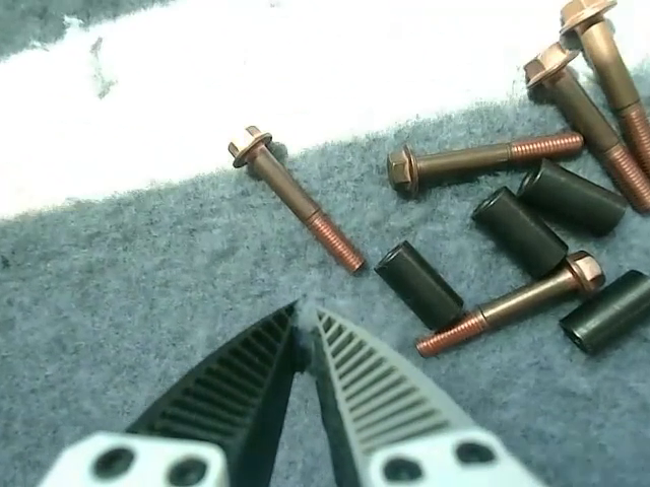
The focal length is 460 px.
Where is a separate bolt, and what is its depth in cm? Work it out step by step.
Location: (295, 210)
Edges: (242, 141), (364, 263)
Size in pixels = sqrt((364 - 242)^2 + (263 - 141)^2) = 173 px
True size: about 7.0 cm
Distance = focal length * true size / size in pixels = 460 * 7.0 / 173 = 18.6 cm
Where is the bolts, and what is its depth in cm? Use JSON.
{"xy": [482, 160], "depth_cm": 18.1}
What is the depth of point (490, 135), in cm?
18.8
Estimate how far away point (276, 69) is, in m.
0.20
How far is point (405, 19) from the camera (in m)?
0.19
